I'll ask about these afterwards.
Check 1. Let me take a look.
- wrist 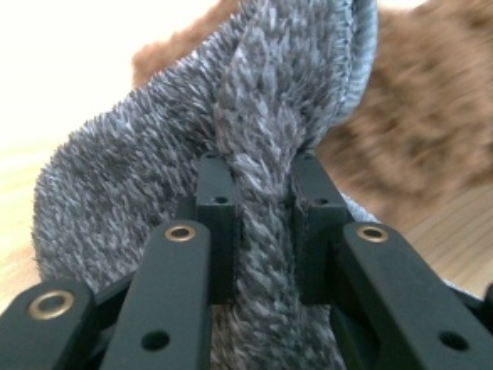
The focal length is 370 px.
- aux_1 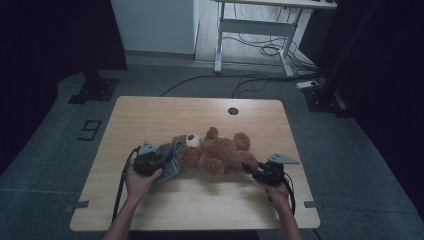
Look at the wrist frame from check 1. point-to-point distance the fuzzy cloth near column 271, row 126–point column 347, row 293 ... 1.9 inches
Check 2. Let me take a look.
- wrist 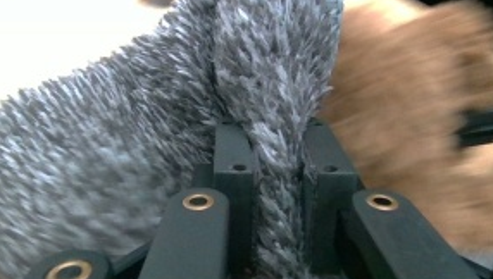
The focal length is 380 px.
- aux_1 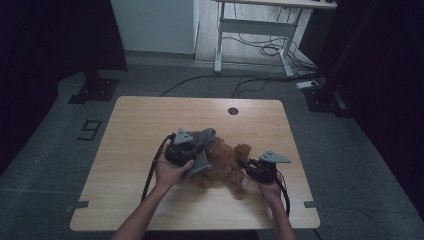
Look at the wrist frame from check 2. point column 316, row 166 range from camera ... 3.4 inches
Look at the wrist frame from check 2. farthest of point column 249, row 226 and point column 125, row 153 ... Point column 125, row 153
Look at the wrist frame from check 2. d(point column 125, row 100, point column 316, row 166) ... 2.9 inches
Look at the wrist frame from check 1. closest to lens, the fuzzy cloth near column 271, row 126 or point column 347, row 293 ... Point column 347, row 293
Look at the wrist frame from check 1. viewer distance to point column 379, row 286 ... 2.4 inches
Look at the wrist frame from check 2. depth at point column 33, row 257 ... 4.1 inches
